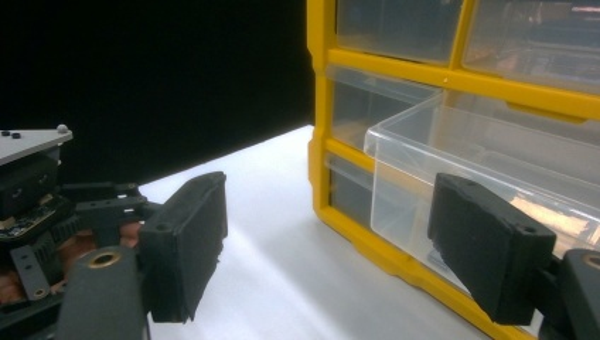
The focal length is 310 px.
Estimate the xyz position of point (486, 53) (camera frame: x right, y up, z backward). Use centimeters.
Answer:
(12.3, 7.7, -20.2)

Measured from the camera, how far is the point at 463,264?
83 mm

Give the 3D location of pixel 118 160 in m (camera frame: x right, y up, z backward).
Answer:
(-0.281, 0.014, -0.474)

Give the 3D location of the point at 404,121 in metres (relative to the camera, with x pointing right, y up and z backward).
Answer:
(0.067, 0.031, -0.197)

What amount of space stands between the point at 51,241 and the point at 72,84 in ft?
0.923

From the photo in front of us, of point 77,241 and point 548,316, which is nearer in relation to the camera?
point 548,316

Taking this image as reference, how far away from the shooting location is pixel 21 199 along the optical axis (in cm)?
20.1

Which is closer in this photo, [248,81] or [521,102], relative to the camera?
[521,102]

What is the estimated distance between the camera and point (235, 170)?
1.708 ft

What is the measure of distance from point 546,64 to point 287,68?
18.34 inches

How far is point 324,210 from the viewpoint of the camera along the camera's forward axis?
391 mm

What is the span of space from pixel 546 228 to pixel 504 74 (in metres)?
0.168

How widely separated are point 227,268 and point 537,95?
12.42 inches

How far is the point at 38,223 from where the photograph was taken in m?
0.204

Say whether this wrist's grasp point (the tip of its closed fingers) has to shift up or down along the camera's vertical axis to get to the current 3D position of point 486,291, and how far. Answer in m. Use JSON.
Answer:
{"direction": "down", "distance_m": 0.023}

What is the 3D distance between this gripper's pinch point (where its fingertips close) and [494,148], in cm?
15.1

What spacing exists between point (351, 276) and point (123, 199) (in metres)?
0.233

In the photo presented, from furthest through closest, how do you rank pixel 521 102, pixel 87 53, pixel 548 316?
pixel 87 53 > pixel 521 102 > pixel 548 316

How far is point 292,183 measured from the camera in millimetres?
483

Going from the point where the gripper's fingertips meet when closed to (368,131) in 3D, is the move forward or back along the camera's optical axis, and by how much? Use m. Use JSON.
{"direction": "forward", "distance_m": 0.061}

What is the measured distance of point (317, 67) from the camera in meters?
0.308

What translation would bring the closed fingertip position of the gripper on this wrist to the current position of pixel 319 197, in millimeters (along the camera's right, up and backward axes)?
(16, -28, -274)

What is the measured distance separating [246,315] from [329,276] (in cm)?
9.3

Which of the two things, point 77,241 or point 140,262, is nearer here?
point 140,262

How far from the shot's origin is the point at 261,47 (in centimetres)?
54.2

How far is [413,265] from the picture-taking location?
0.310 metres

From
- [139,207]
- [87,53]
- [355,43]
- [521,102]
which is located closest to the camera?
[521,102]
